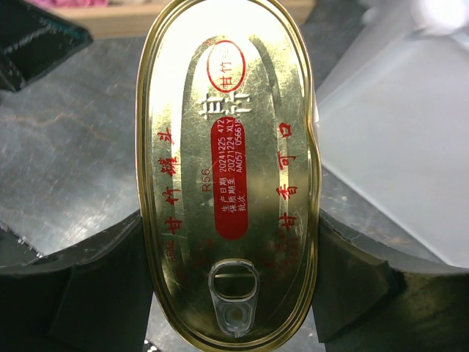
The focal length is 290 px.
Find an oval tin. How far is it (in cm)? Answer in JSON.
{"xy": [229, 163], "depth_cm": 11.4}
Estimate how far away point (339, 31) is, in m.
0.538
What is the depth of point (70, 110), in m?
0.439
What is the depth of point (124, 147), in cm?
44.5
